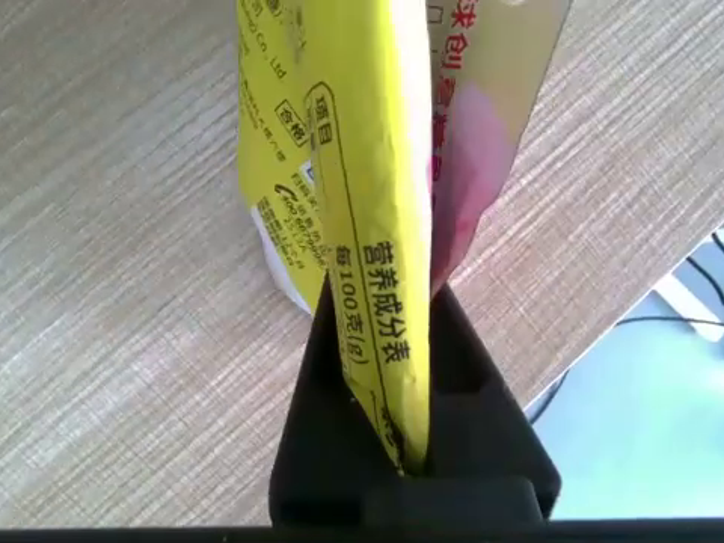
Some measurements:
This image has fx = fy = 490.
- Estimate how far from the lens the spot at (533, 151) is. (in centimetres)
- 23.5 cm
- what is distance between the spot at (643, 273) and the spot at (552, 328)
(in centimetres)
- 5.4 cm
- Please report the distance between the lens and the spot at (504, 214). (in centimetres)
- 23.5 cm
